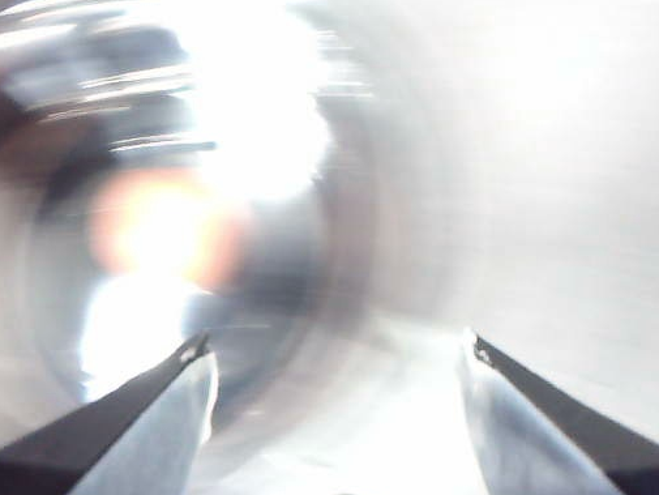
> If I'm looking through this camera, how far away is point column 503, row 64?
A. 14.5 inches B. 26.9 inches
A.
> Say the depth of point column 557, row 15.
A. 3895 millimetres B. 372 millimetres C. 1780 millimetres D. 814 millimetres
B.
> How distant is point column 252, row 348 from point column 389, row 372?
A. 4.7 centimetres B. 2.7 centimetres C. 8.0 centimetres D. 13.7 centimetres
C.
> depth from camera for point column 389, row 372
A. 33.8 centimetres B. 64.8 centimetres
A.
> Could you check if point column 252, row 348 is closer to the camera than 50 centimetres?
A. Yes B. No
A.
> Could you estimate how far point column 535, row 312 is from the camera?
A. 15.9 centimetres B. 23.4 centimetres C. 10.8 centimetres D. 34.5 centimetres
D.
